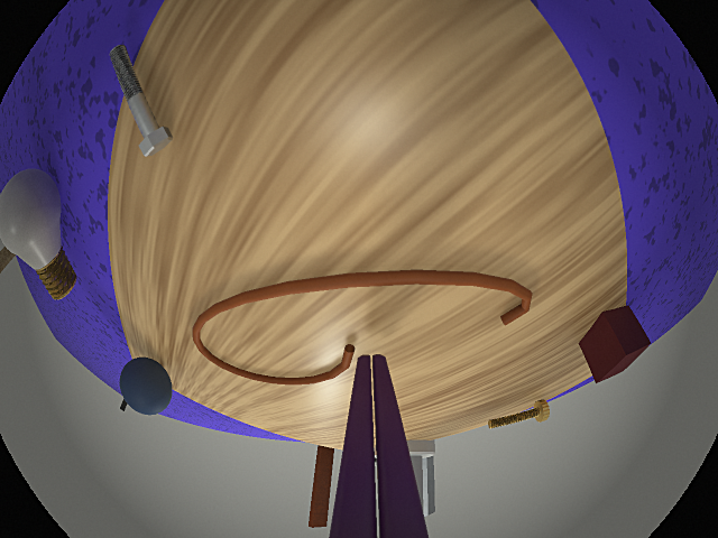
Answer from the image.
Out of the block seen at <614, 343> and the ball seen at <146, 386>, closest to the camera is the block.
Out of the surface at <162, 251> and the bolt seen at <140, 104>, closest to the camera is the bolt seen at <140, 104>.
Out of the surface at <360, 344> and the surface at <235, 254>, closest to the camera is the surface at <235, 254>.
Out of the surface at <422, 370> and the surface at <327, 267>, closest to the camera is the surface at <327, 267>.
